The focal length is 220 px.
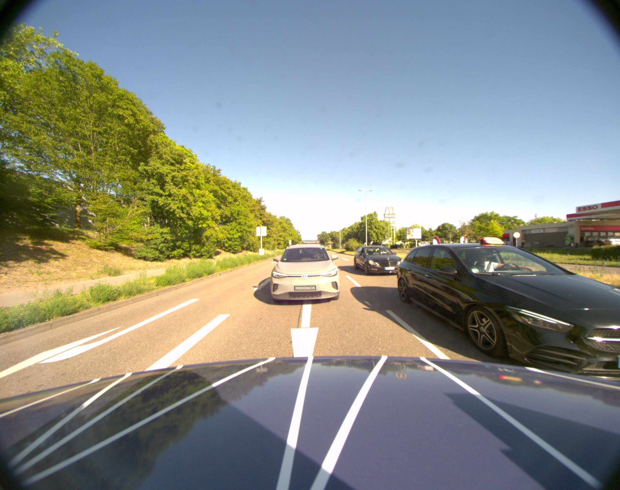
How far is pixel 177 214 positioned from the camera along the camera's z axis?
45.0 feet

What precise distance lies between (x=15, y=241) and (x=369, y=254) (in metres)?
18.0

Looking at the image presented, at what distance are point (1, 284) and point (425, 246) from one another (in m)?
70.6

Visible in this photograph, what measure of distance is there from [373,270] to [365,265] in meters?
0.80

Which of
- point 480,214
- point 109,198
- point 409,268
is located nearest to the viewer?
point 409,268

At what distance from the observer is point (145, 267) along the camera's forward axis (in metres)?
13.4

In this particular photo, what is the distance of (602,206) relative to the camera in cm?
2599

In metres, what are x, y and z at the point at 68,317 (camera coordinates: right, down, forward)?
(-5.42, 1.56, 4.86)

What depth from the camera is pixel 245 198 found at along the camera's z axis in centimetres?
3374

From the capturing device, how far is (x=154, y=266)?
14.0m

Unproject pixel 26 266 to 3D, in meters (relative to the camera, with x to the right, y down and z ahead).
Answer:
(-11.71, 0.79, 8.96)

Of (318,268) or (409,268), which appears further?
(318,268)

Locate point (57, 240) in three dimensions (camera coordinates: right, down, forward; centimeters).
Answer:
(-1416, -41, 1214)

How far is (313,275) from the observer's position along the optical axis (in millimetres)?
5514

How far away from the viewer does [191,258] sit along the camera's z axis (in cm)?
1915

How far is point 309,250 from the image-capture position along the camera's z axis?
734 cm

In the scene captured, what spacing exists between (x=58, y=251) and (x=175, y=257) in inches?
248

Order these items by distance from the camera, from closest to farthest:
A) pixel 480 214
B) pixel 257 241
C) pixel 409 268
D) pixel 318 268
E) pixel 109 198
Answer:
pixel 409 268, pixel 318 268, pixel 109 198, pixel 257 241, pixel 480 214

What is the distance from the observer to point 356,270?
13.7 metres

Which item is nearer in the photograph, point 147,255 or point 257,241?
point 147,255

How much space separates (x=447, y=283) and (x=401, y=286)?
83.0 inches

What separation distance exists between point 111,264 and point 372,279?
1413cm

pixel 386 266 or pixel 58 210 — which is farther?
pixel 58 210
